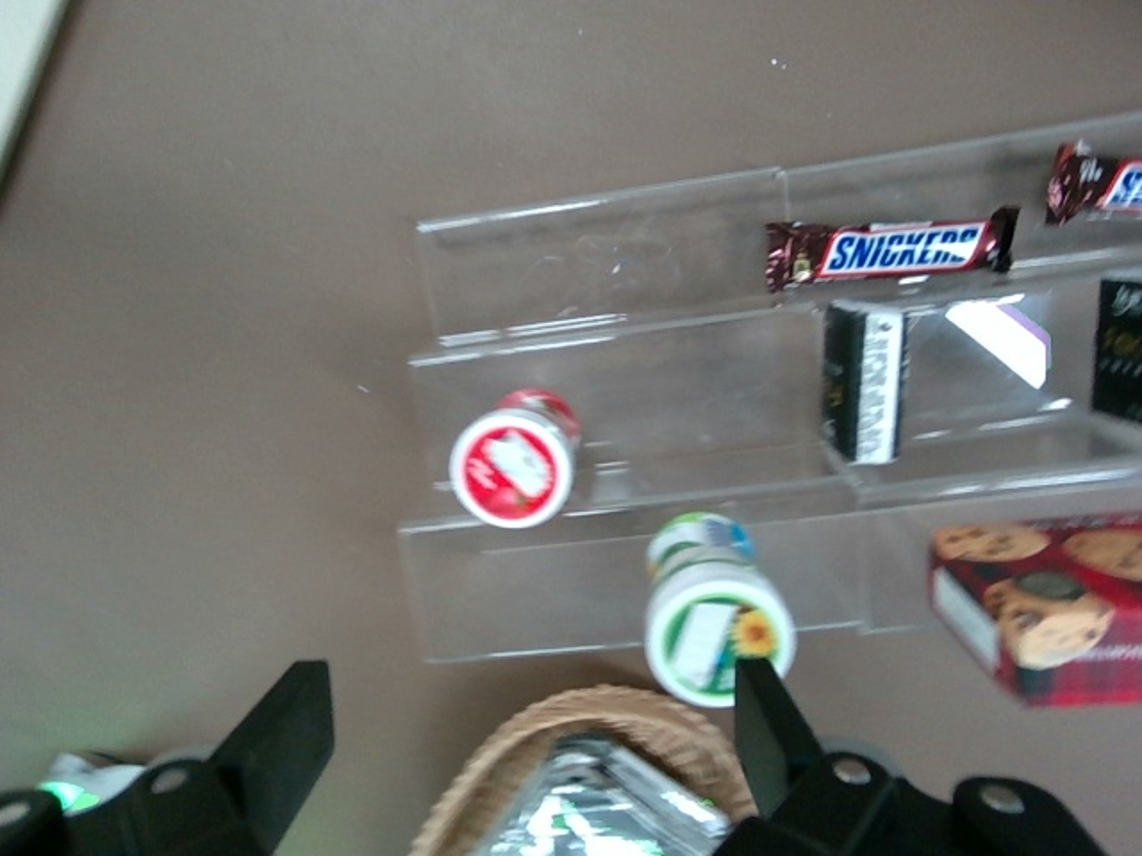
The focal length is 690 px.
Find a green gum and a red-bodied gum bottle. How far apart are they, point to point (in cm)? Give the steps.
Green gum: pixel (718, 614), depth ~ 26.1 cm
Red-bodied gum bottle: pixel (516, 469), depth ~ 31.7 cm
Difference across the image ~ 9.7 cm
Depth difference = 31.7 - 26.1 = 5.6 cm
Total distance = sqrt(difference across the image**2 + depth difference**2) = sqrt(9.7**2 + 5.6**2) = 11.2 cm
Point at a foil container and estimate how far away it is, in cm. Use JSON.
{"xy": [598, 785], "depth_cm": 45.4}
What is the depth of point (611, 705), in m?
0.488
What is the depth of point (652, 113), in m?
0.439
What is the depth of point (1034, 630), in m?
0.253
